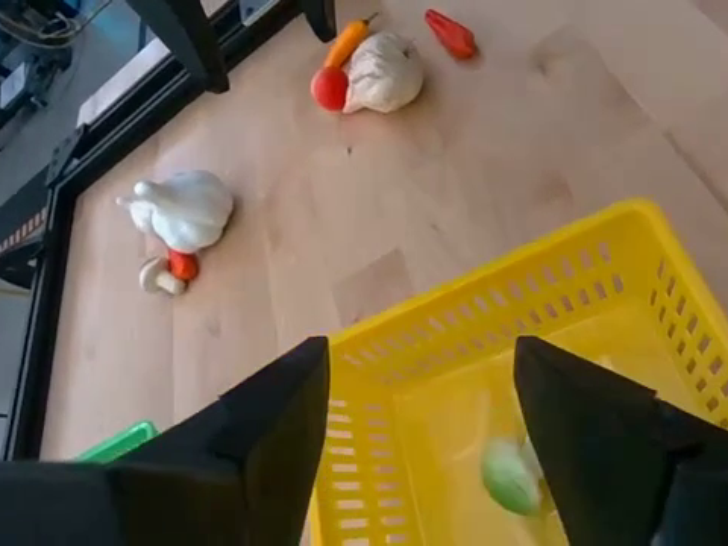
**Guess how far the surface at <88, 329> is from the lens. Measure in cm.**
~43.7 centimeters.

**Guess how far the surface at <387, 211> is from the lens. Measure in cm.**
~29.7 centimeters.

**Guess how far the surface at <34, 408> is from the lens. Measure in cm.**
~42.0 centimeters.

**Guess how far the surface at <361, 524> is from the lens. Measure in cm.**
~19.2 centimeters.

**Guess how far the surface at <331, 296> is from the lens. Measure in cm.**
~29.6 centimeters.

